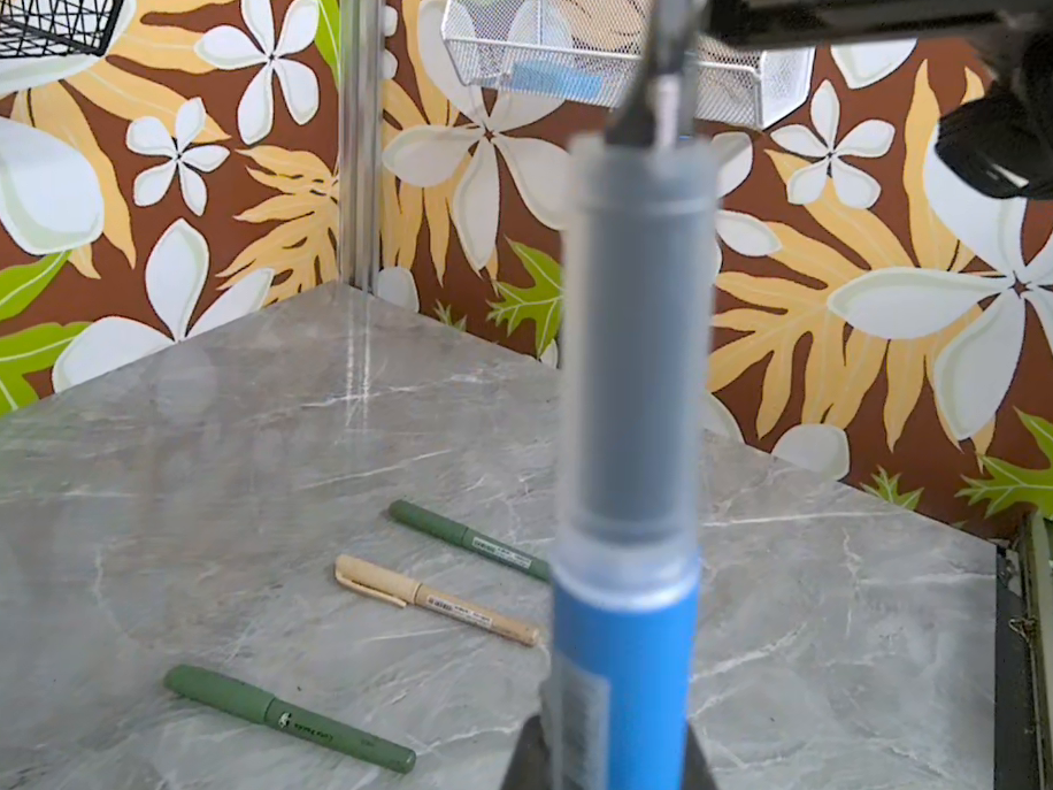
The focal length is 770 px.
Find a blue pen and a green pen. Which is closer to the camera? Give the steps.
Blue pen: at (640, 711), depth ≈ 6.0 cm
Green pen: at (204, 687), depth ≈ 40.2 cm
Comparison: 6.0 < 40.2
Answer: blue pen
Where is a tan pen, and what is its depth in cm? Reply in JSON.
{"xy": [364, 576], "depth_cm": 48.7}
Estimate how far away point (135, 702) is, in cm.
40.1
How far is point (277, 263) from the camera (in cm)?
80.5
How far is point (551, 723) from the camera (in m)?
0.06
